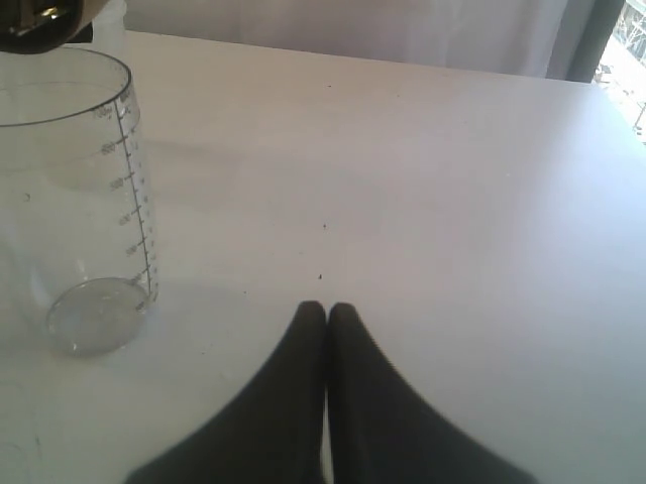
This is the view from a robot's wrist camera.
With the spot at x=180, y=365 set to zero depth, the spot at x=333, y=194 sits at one hundred twenty-seven millimetres.
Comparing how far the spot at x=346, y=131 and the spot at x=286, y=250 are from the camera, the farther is the spot at x=346, y=131.
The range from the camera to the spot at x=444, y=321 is two hundred sixty-six millimetres.
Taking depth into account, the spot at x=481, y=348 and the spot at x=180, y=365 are one hundred forty-nine millimetres apart.
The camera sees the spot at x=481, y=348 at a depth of two hundred fifty-four millimetres.
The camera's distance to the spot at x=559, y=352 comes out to two hundred fifty-six millimetres.
